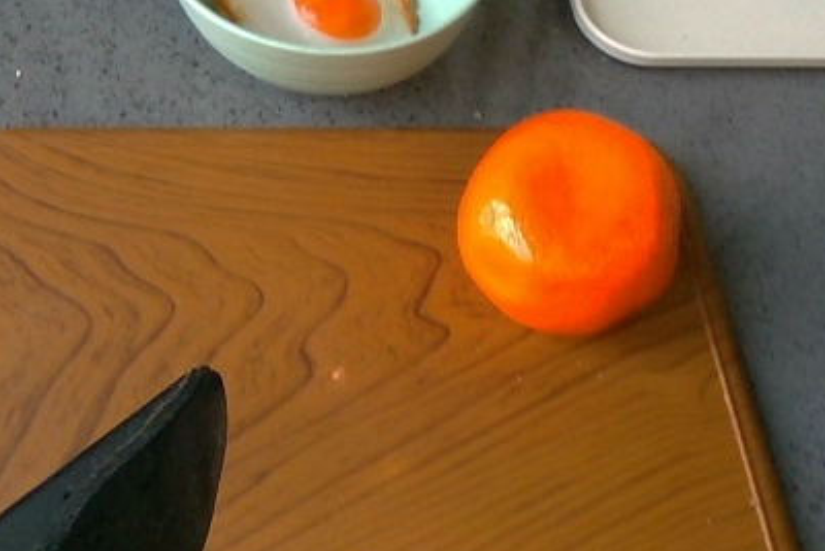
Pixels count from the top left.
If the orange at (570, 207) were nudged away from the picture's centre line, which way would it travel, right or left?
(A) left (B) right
B
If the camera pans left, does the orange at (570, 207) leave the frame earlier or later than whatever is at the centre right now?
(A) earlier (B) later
A
